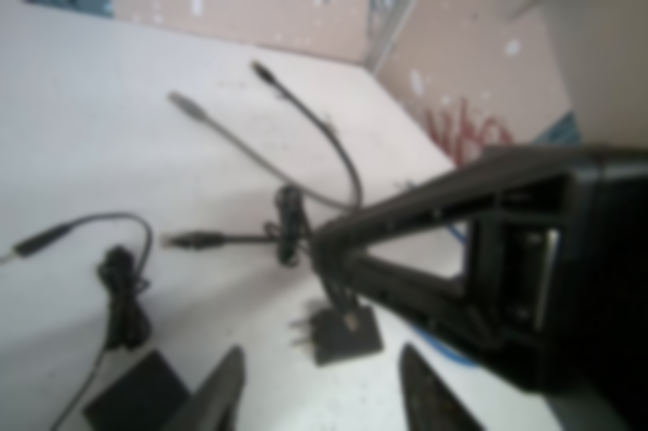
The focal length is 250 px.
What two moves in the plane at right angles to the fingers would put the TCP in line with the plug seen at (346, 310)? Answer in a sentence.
The sideways and vertical offset from the gripper's axis to the plug seen at (346, 310) is 0.012 meters right and 0.005 meters up.
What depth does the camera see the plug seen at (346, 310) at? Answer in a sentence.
From the viewpoint of this photo, the plug seen at (346, 310) is 0.107 meters away.
